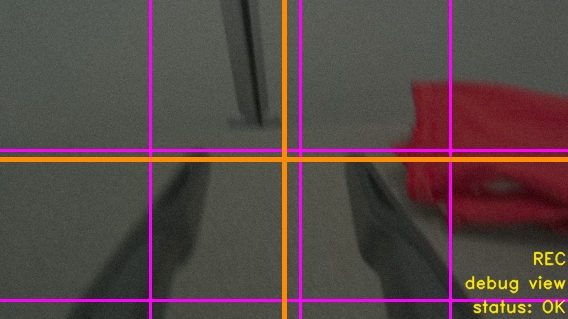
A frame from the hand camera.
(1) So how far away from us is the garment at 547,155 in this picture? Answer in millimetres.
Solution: 235
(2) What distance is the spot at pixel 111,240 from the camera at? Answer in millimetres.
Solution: 265
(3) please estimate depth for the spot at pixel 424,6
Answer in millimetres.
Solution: 580
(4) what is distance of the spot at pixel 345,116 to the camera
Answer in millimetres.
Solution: 711
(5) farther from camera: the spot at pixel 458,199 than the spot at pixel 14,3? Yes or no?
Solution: no
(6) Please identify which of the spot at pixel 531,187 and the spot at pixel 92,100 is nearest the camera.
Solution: spot at pixel 531,187
